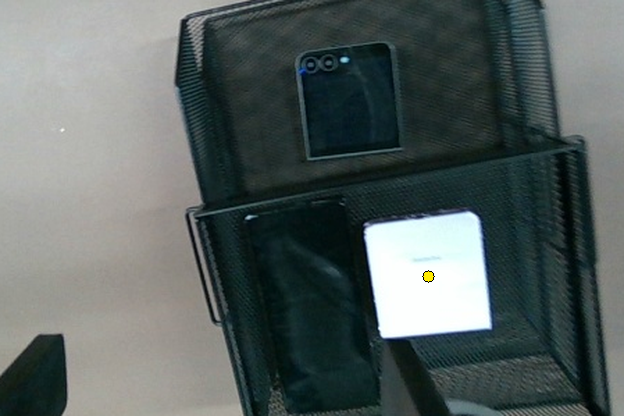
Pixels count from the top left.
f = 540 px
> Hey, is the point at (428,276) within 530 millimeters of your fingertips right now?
Yes
